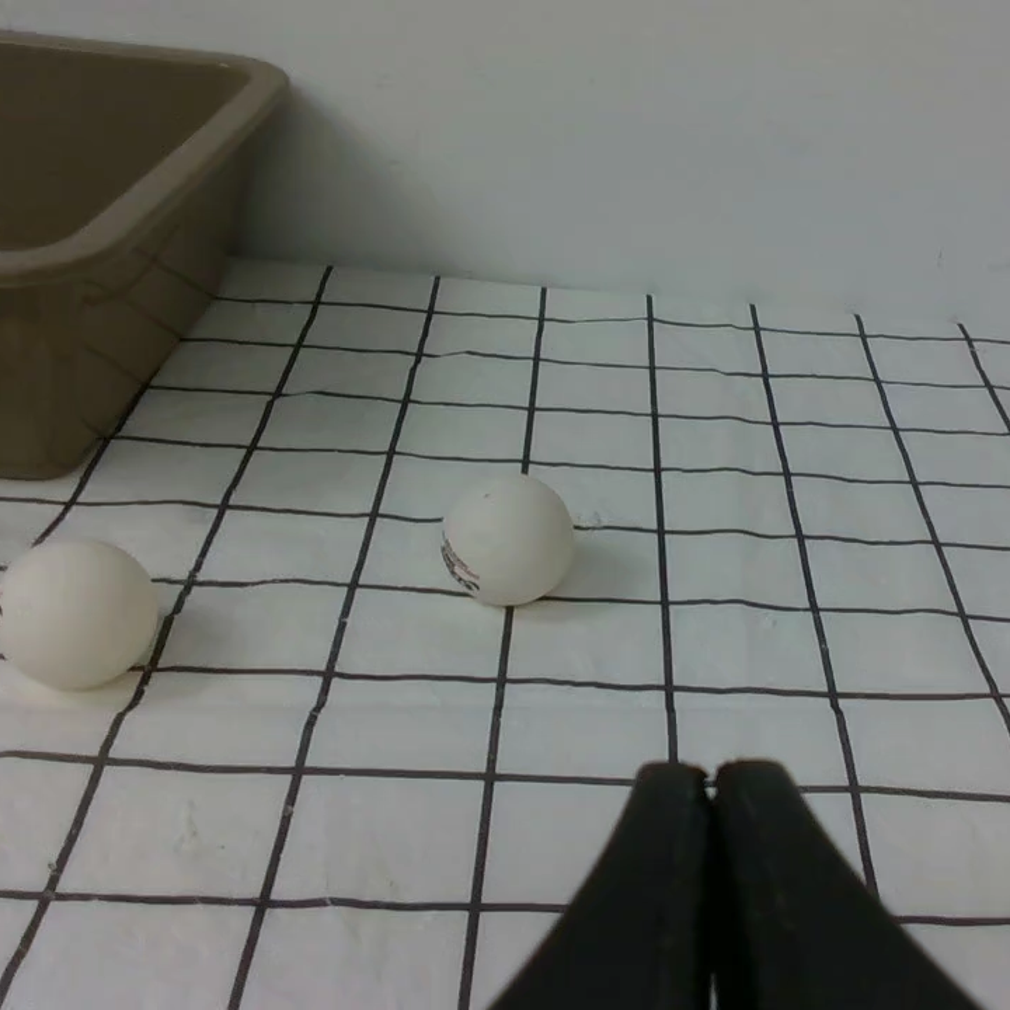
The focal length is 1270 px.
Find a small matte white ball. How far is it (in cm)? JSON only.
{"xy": [77, 594], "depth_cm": 32.9}
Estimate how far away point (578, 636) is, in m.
0.379
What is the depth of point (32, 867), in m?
0.294
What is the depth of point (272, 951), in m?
0.281
